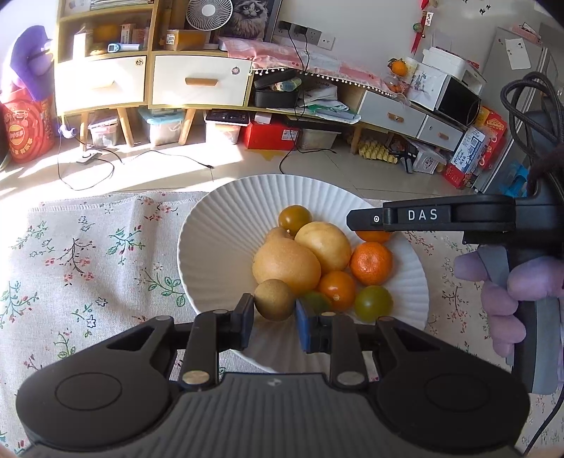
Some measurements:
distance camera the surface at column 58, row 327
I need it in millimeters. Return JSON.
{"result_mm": 133}
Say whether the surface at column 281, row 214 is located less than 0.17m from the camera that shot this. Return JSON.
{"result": false}
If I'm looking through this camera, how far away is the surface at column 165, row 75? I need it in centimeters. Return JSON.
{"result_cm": 73.5}
